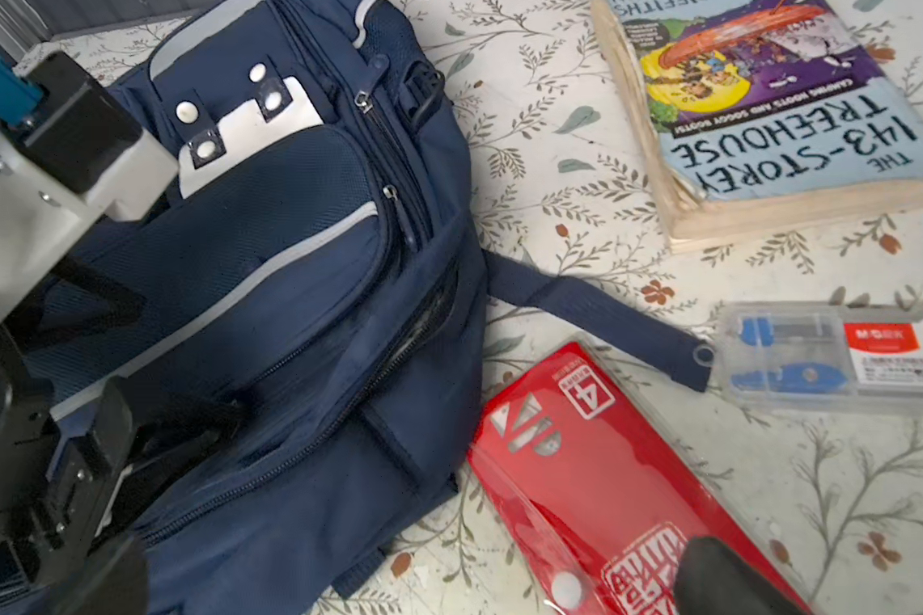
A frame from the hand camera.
(1) Would pushing the red packet @ <603, 506> to the right, as seen from the camera, move it toward the book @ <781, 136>?
Solution: yes
(2) From the camera's view, is the claim 'the book is not left of the red packet @ <603, 506>' mistaken?
Solution: no
